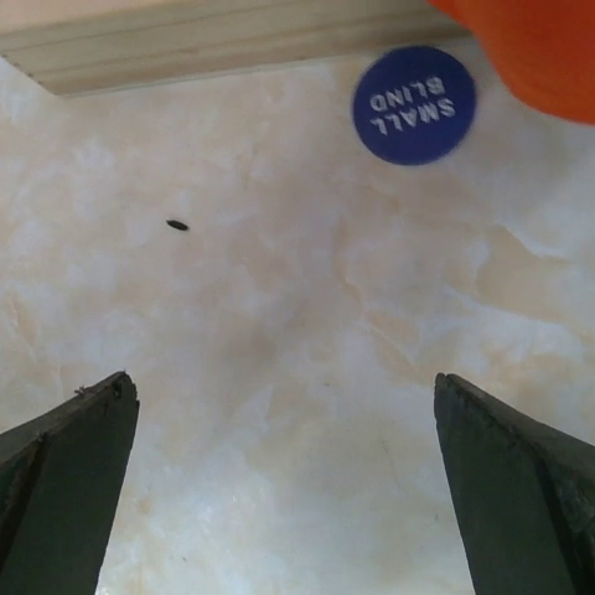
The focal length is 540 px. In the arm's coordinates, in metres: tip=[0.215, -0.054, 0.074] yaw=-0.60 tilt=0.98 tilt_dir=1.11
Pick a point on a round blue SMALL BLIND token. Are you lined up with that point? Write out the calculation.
Round blue SMALL BLIND token: at (417, 89)
Spot straight below the gripper: (313, 362)
Offset right in the image ≈ 0.041 m
Offset up in the image ≈ 0.106 m
Image right, in the arm's axes = (cos(yaw), sin(yaw)) = (cos(-0.60), sin(-0.60)) = (0.825, -0.565)
Image up, in the arm's axes = (-sin(yaw), cos(yaw)) = (0.565, 0.825)
Move = offset right × image right + offset up × image up = 0.041 × (0.825, -0.565) + 0.106 × (0.565, 0.825) = (0.094, 0.064) m
Goal = tip + move = (0.215, -0.054) + (0.094, 0.064) = (0.309, 0.010) m
Distance to move = √(0.094² + 0.064²) = 0.114 m
Lined up (within 0.02 m)? 0.114 ≥ 0.02, so no
